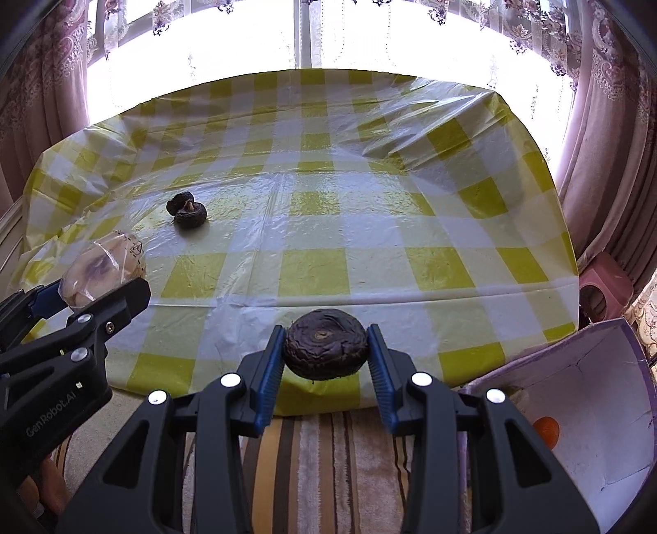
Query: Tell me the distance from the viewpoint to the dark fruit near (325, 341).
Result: Along the camera's viewing axis, the dark fruit near (325, 341) is 0.106 m out.
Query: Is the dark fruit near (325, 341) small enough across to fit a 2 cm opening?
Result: no
